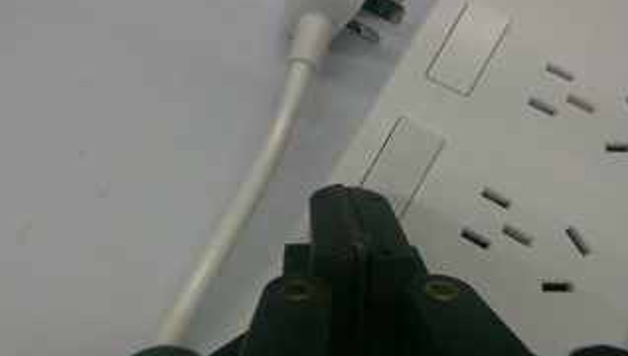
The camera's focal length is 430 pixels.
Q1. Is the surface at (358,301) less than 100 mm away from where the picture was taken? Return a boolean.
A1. true

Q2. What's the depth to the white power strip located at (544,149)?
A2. It's about 120 mm away.

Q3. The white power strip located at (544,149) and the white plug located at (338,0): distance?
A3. I'd say 73 mm.

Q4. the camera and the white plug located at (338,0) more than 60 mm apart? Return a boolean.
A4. true

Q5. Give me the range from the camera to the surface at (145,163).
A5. Roughly 146 mm from the viewpoint.

